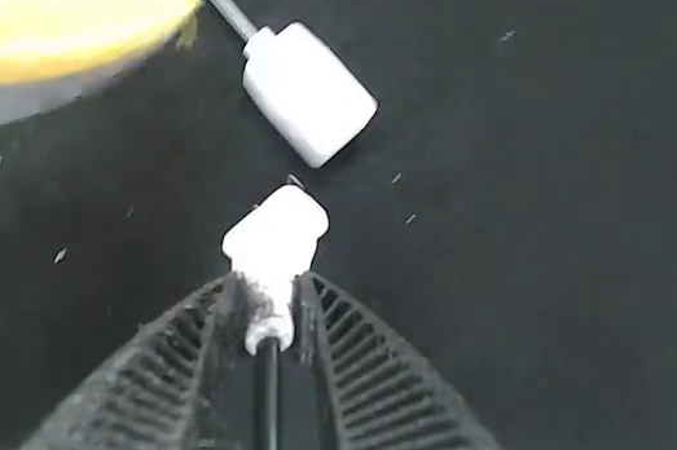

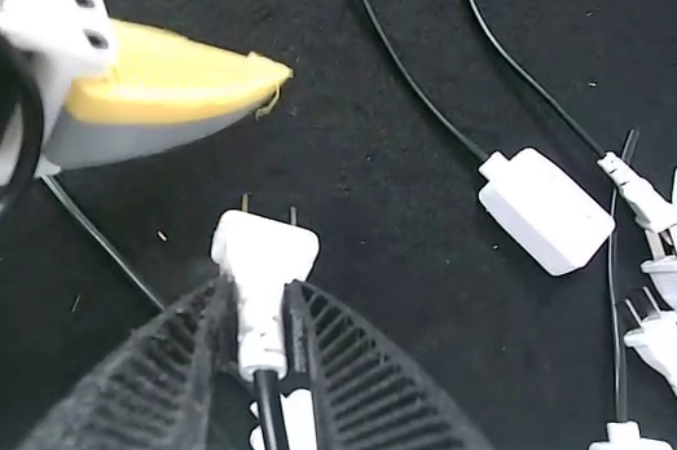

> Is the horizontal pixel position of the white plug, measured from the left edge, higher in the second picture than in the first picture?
yes
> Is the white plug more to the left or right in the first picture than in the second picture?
left
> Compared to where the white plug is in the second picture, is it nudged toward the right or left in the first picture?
left
